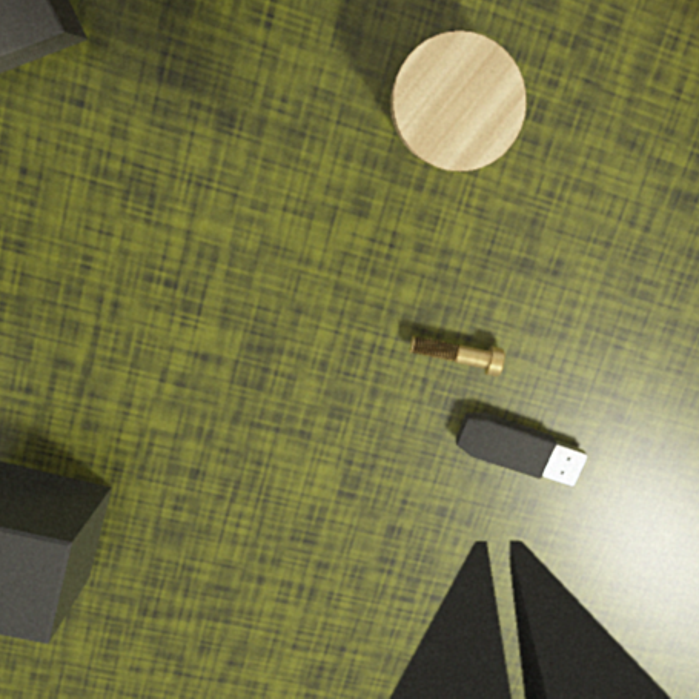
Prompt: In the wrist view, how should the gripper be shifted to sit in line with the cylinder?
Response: Left by 0.6 cm, then up by 8.2 cm.

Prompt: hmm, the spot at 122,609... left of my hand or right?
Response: Left.

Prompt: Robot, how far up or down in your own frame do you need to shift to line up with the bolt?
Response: Up by 0.7 cm.

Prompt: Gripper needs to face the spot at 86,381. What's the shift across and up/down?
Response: Left by 12.0 cm, then up by 0.0 cm.

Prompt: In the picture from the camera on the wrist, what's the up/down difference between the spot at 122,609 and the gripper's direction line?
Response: Down by 8.1 cm.

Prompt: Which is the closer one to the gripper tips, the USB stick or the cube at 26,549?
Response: The USB stick.

